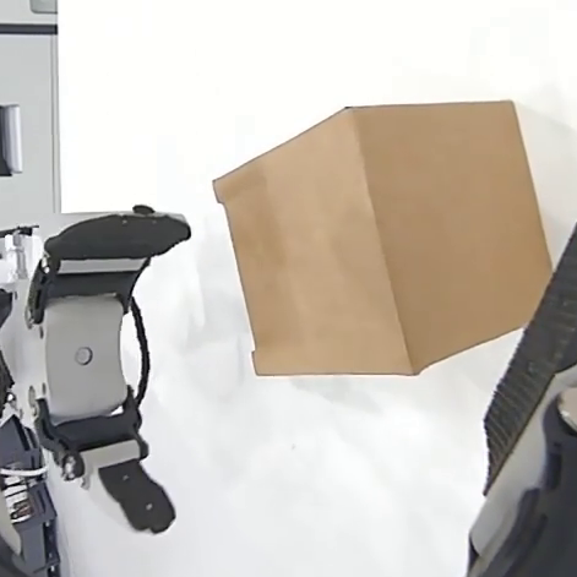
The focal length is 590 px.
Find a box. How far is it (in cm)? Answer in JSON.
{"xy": [387, 238], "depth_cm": 16.8}
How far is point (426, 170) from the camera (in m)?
0.180
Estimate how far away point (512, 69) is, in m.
0.211
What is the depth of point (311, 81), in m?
0.304
